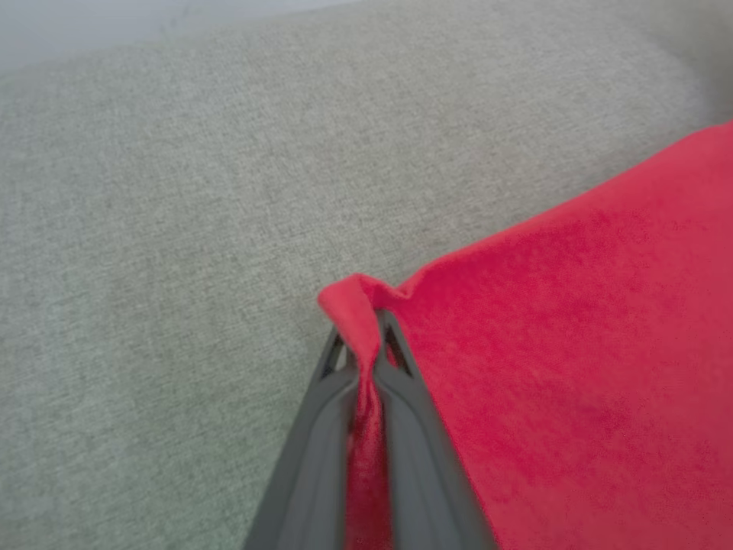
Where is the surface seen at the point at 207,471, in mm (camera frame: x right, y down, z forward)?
(-46, 57, 108)

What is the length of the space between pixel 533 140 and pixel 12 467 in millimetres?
226

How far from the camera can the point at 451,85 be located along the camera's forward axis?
18.0cm

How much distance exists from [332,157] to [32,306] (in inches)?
4.97

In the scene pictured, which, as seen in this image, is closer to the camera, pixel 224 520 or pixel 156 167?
pixel 224 520

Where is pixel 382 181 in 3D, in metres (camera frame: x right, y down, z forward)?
(0.006, -0.039, 0.155)

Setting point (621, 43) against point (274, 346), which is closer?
point (274, 346)

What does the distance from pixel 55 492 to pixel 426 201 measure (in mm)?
155

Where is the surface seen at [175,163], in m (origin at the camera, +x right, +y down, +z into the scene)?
(-0.080, -0.047, 0.152)

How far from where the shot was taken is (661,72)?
0.199 meters

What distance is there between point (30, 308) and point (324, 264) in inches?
4.21

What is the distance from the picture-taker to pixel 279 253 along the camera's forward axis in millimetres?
139

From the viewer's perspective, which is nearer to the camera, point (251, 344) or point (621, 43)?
point (251, 344)

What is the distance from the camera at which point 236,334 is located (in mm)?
125

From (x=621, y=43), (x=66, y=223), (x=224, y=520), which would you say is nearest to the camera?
(x=224, y=520)

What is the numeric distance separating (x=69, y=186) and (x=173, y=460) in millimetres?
119

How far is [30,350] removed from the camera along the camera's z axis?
0.396 feet

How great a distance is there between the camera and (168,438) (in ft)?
0.364

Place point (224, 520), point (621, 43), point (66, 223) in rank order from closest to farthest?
1. point (224, 520)
2. point (66, 223)
3. point (621, 43)

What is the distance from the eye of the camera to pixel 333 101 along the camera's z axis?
0.557 ft

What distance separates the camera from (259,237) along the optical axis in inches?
5.59

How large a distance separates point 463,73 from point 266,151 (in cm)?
10.6

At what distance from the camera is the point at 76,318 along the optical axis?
12.6 centimetres
